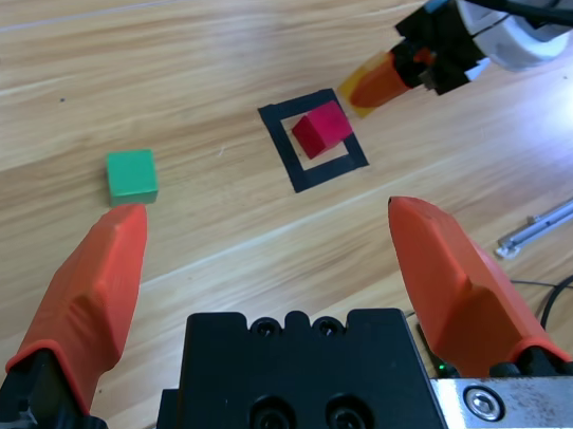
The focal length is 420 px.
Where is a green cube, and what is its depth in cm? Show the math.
Location: (132, 179)
Edge pixels: (109, 180), (155, 175)
Size in the image = √((155 - 109)² + (180 - 175)²) = 46 px
Real size ≈ 3.9 cm
Depth = focal length · real size / size in the image = 420 · 3.9 / 46 = 35.6 cm
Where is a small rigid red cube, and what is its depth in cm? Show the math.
Location: (325, 126)
Edge pixels: (299, 142), (344, 116)
Size in the image = √((344 - 299)² + (142 - 116)²) = 52 px
Real size ≈ 5.4 cm
Depth = focal length · real size / size in the image = 420 · 5.4 / 52 = 43.6 cm
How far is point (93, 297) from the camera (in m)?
0.09
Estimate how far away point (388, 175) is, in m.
0.48
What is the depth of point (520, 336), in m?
0.08
